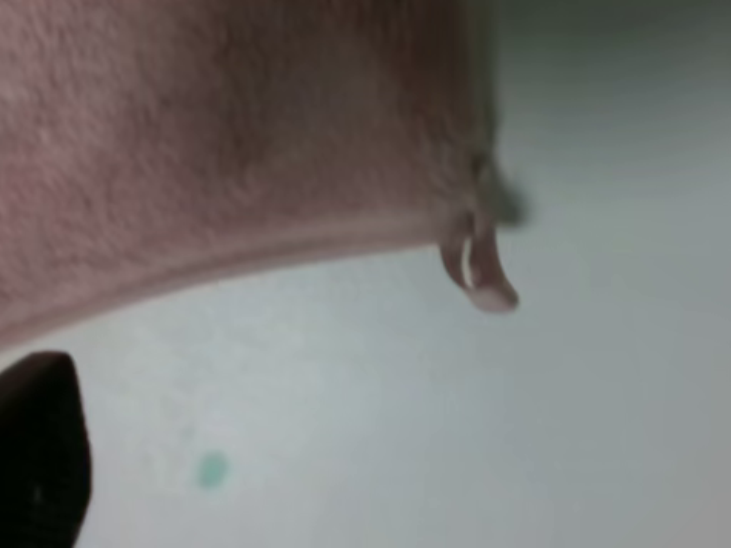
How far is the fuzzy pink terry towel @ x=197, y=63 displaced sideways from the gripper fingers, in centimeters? 4.5cm to the left
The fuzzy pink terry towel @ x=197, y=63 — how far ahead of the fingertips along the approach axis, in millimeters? Roughly 68mm
